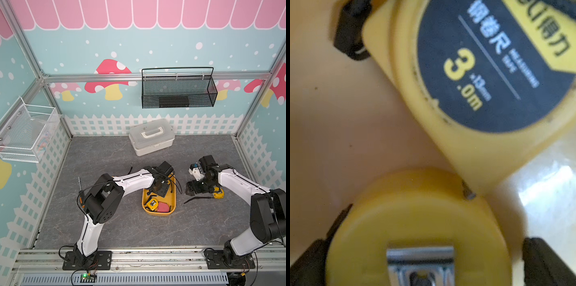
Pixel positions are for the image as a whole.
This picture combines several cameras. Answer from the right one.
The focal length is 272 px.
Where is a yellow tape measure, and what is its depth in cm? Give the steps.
Pixel: (419, 263)
Edges: (326, 260), (510, 260)
Span in pixels = 510 - 326 = 184 px
True span ≈ 5.6 cm
Distance = focal length × true span / span in pixels = 272 × 5.6 / 184 = 8.3 cm
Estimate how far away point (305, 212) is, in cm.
10.4
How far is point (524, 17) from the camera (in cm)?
6.4
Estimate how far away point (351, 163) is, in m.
0.100
